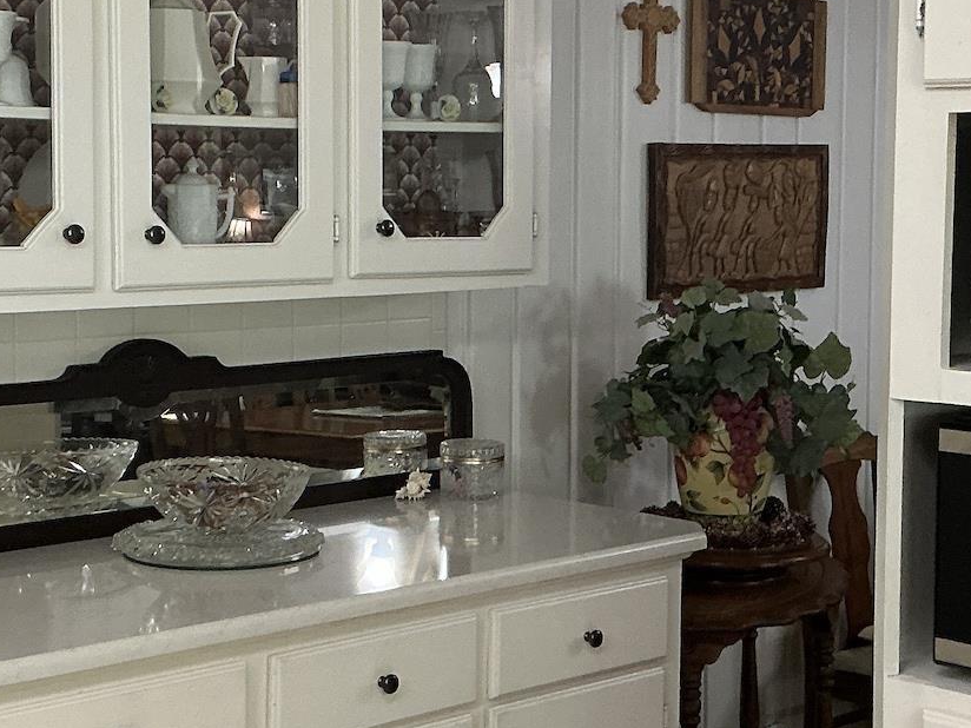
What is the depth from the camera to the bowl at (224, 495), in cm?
317.5
